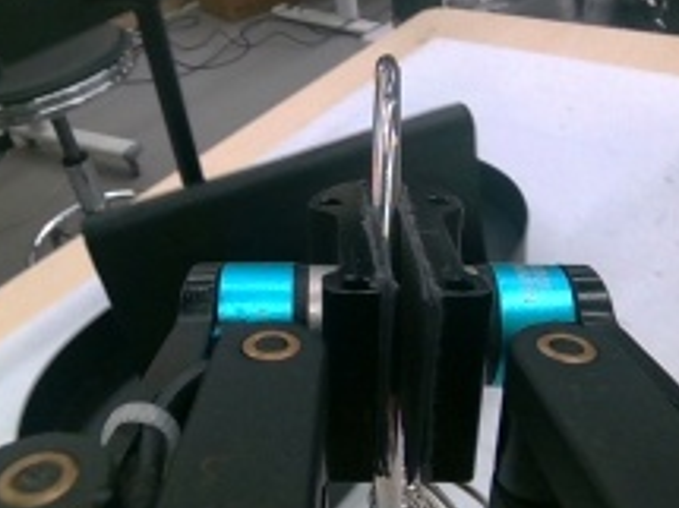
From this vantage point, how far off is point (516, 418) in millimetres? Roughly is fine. 76
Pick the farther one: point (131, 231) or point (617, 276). point (617, 276)
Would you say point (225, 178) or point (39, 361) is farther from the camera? point (39, 361)
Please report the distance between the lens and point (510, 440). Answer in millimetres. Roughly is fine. 79
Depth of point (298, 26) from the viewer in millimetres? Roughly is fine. 2457
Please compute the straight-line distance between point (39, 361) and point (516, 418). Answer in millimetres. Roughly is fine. 351
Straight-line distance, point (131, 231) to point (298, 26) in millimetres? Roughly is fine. 2314
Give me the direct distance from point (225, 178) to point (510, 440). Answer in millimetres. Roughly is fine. 245
